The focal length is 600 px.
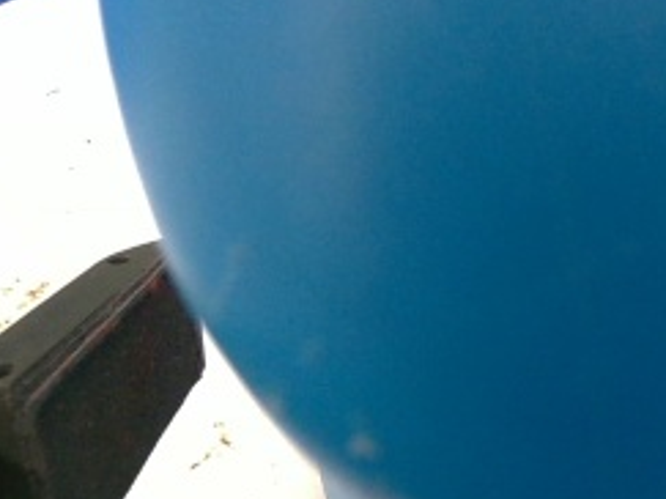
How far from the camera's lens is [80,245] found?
23.6cm

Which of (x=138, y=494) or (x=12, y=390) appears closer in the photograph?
(x=12, y=390)

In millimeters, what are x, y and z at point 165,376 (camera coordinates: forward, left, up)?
(91, 23, -18)

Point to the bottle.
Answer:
(560,209)

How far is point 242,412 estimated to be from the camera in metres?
0.185

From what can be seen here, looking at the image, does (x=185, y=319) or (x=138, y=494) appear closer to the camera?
(x=185, y=319)

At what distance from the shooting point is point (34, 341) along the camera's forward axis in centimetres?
7.4

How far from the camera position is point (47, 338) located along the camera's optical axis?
7.5 centimetres

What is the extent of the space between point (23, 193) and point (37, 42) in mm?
119

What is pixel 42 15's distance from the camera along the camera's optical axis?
353 millimetres

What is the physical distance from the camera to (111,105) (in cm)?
29.2

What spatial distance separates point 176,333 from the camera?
0.093 m

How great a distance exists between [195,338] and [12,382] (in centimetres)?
3.4

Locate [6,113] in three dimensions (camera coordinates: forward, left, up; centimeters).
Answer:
(29.4, 14.7, 6.3)

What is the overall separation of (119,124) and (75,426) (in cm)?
23.2

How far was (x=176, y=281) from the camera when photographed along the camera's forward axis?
0.300ft

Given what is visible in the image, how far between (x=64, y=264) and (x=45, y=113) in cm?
9.7
